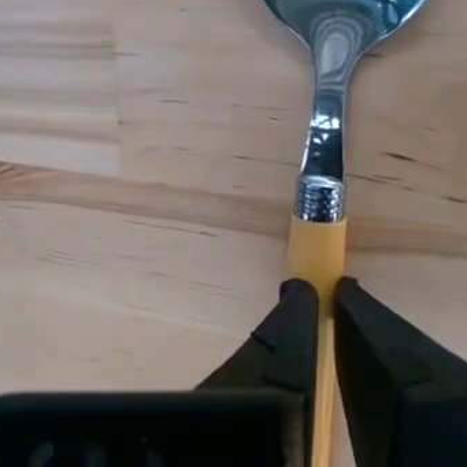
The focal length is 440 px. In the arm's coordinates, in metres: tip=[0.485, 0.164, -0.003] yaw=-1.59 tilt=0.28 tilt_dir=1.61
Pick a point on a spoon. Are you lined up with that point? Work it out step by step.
Spoon: pixel (326, 118)
Spot straight below the gripper: (328, 295)
Error right in the image: about 0.000 m
Error up in the image: about 0.044 m
Image right, in the arm's axes = (cos(yaw), sin(yaw)) = (cos(-1.59), sin(-1.59)) = (-0.019, -1.000)
Image up, in the arm's axes = (-sin(yaw), cos(yaw)) = (1.000, -0.019)
Move = error right * image right + error up * image up = 0.000 * (-0.019, -1.000) + 0.044 * (1.000, -0.019) = (0.044, -0.001) m
Target = tip + move = (0.485, 0.164) + (0.044, -0.001) = (0.529, 0.163) m
Length of the move = sqrt(0.044^2 + (-0.001)^2) = 0.044 m
Lined up (within 0.02 m)? 0.044 >= 0.02, so no
